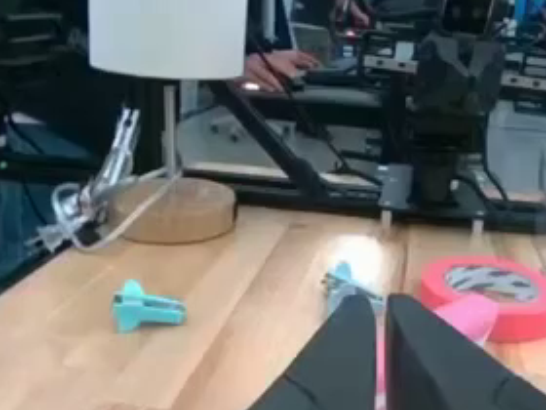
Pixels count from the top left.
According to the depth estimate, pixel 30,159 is 87.1 centimetres from the camera.
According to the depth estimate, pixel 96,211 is 68.0 centimetres from the camera.
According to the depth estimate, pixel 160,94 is 73.0 centimetres from the camera.
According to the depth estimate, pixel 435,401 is 7.1 centimetres from the camera.
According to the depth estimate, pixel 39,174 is 85.5 centimetres from the camera.
